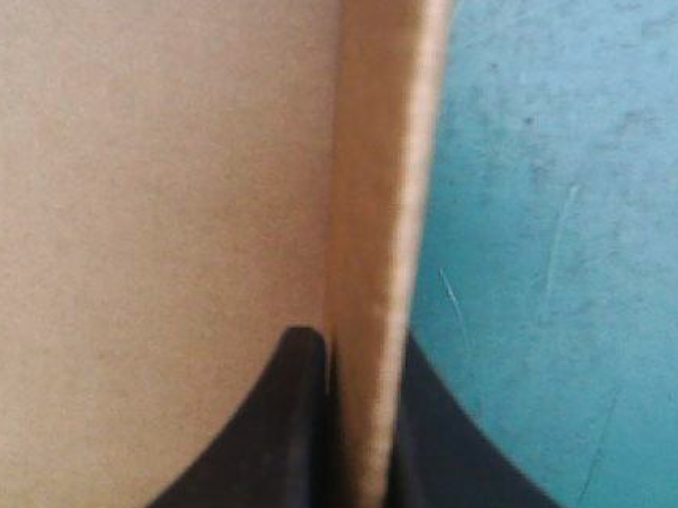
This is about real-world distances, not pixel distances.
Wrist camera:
Query: Please give distance of the spot at (474, 437) from the spot at (672, 165).
Result: 112 mm
Query: Does the gap between the lens and the spot at (260, 439) exceed 46 mm? (yes/no)
Result: yes
Query: Do you think the spot at (314, 492) or the spot at (194, 56) is closer to the camera?
Result: the spot at (314, 492)
Query: distance from camera to the spot at (664, 49)?
Result: 169 mm
Query: Is it the case that the spot at (474, 437) lies farther from the camera than the spot at (672, 165)? (yes/no)
Result: no
Query: Tell me the distance from the viewpoint to the spot at (167, 15).
Result: 170 mm
Query: Tell me the distance between the spot at (167, 15) and the spot at (194, 56).
Result: 11 mm
Query: From the spot at (664, 49), how far is the spot at (260, 439)?
Result: 131 mm
